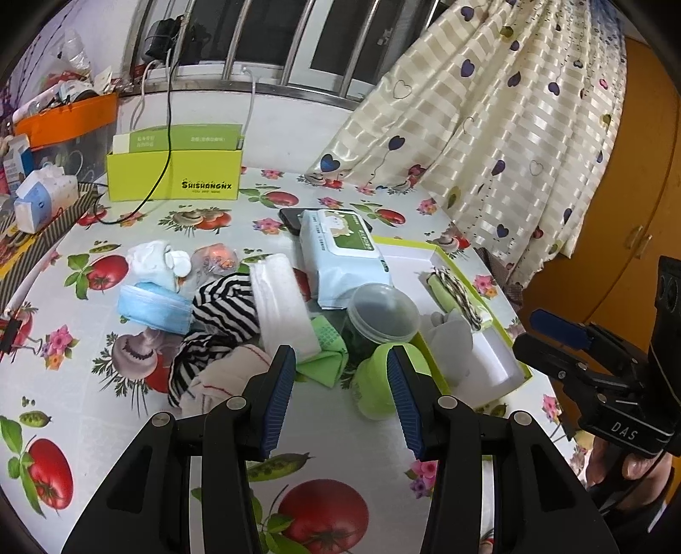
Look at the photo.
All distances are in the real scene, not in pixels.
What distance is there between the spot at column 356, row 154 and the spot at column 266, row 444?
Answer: around 62.1 cm
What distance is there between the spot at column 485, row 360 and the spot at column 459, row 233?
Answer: around 29.7 cm
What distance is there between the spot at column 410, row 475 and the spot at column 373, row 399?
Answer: around 8.3 cm
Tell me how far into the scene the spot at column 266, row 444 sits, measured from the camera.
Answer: around 6.8 cm
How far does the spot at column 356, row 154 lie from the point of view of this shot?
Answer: around 56.9 cm
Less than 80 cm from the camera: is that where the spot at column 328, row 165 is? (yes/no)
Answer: yes
